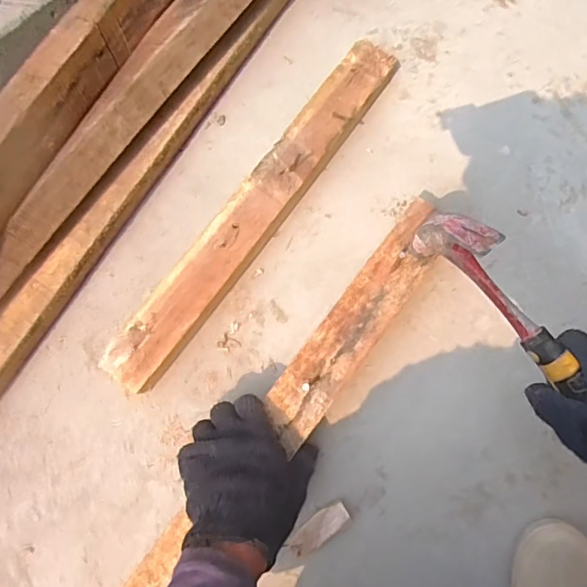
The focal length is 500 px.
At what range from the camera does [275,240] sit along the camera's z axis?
55.7 centimetres

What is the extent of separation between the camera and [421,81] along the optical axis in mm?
608

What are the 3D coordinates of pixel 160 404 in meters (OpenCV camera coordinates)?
(-0.138, 0.114, 0.513)

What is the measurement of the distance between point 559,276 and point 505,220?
0.280 ft

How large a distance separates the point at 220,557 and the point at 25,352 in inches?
12.00

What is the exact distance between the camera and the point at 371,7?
632 millimetres

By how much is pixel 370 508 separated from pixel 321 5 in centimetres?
59.8

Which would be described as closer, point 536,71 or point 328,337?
point 328,337

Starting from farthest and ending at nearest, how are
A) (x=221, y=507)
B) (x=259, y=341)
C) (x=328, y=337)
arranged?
(x=259, y=341)
(x=328, y=337)
(x=221, y=507)

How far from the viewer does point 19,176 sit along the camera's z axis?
457 mm

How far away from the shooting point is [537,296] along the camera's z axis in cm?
54.4

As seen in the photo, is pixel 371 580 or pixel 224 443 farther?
pixel 371 580

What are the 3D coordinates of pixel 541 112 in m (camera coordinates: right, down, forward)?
(0.301, -0.219, 0.601)

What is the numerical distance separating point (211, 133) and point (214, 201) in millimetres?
85

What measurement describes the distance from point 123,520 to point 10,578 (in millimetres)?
117

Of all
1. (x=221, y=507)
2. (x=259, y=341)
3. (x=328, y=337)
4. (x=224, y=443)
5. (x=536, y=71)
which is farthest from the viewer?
(x=536, y=71)

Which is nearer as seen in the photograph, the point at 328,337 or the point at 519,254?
the point at 328,337

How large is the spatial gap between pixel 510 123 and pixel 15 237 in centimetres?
56.0

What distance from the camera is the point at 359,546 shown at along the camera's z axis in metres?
0.486

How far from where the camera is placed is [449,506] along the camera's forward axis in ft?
1.624

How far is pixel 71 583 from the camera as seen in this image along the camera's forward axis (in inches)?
18.73

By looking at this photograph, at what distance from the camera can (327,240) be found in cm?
55.6

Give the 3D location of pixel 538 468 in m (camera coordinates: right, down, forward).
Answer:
(0.247, 0.177, 0.500)
